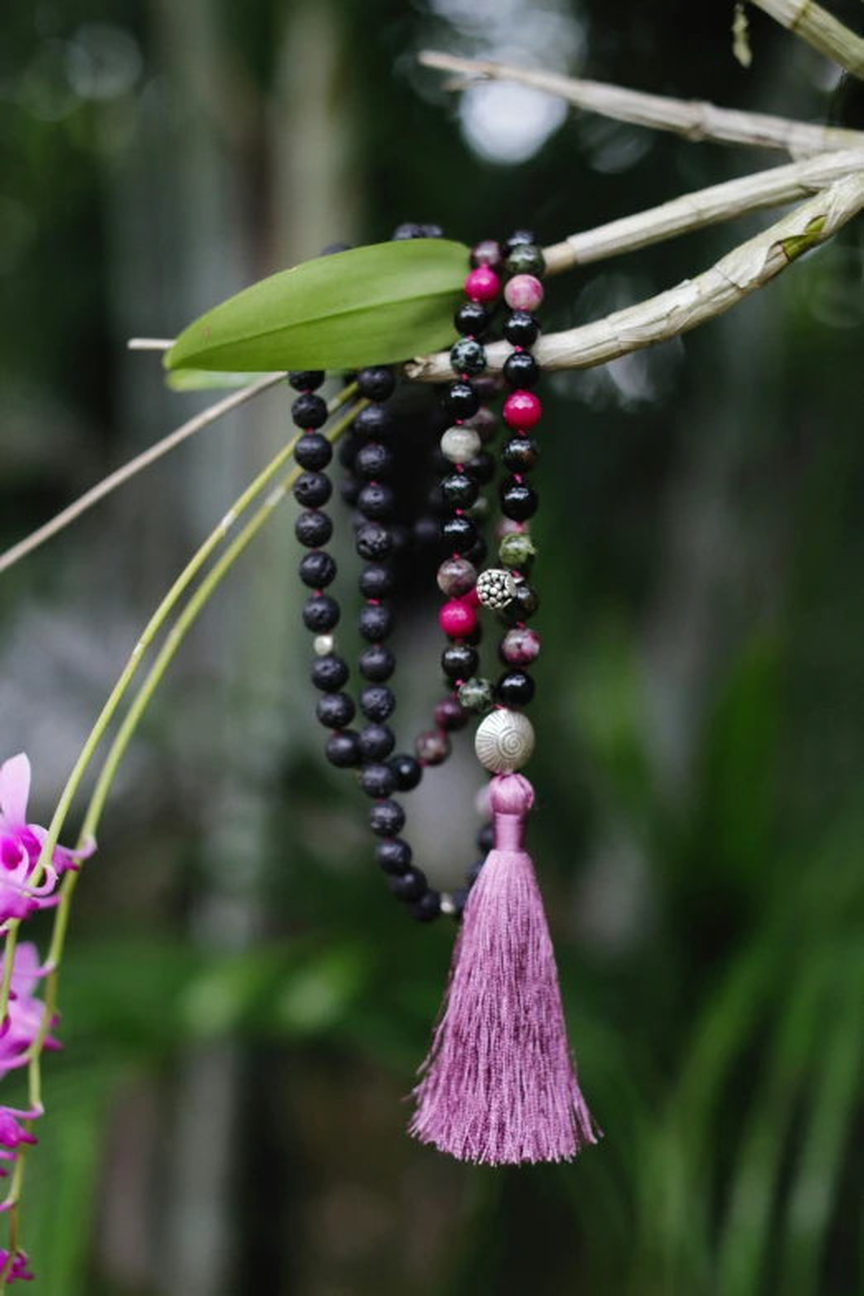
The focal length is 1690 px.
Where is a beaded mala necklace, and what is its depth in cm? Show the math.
Location: (504, 902)
Opposite edges: (417, 227), (497, 1161)
Apparent size = √((497 - 417)² + (1161 - 227)²) = 937 px
True size ≈ 20.8 cm
Distance = focal length × true size / apparent size = 1690 × 20.8 / 937 = 37.5 cm
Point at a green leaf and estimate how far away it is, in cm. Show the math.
Location: (335, 312)
Opposite edges: (166, 358), (464, 278)
Apparent size = √((464 - 166)² + (358 - 278)²) = 309 px
True size ≈ 6.6 cm
Distance = focal length × true size / apparent size = 1690 × 6.6 / 309 = 36.1 cm
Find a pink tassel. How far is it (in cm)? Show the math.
Location: (504, 1020)
Opposite edges: (500, 1162), (507, 775)
Apparent size = √((507 - 500)² + (1162 - 775)²) = 387 px
True size ≈ 8.6 cm
Distance = focal length × true size / apparent size = 1690 × 8.6 / 387 = 37.6 cm
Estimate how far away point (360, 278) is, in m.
0.363
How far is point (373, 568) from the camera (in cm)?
39.5
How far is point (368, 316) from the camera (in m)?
0.362
